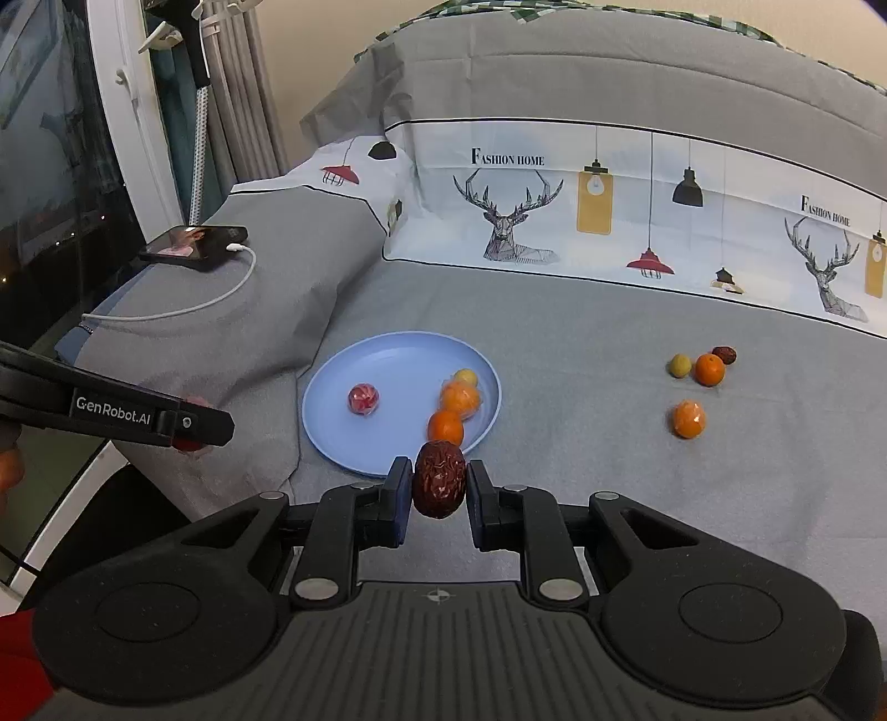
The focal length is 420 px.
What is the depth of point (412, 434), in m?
0.398
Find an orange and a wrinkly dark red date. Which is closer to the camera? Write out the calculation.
Orange: pixel (444, 426), depth ≈ 36.8 cm
Wrinkly dark red date: pixel (438, 476), depth ≈ 12.6 cm
Compare the depths: 12.6 < 36.8
Answer: wrinkly dark red date
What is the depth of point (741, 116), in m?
0.463
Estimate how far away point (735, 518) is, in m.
0.282
